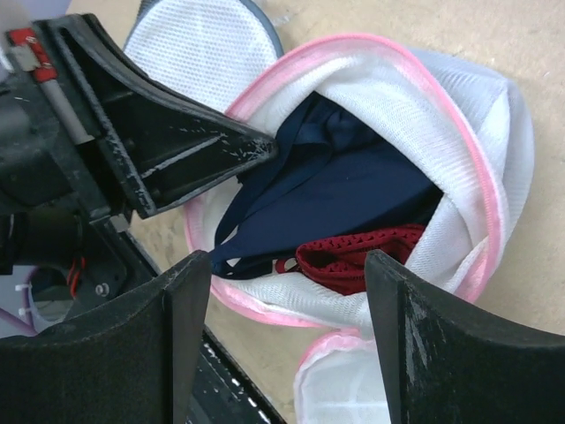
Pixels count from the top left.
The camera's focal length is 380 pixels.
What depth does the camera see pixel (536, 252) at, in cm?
The camera is 22.0 centimetres from pixel (536, 252).
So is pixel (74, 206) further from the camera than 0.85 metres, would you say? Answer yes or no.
no
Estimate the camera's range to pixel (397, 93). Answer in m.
Looks like 0.185 metres.
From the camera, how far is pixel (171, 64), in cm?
Maybe 33.3 centimetres.
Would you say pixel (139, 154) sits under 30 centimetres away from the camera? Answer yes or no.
yes
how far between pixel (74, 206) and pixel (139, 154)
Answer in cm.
roughly 26.3 centimetres
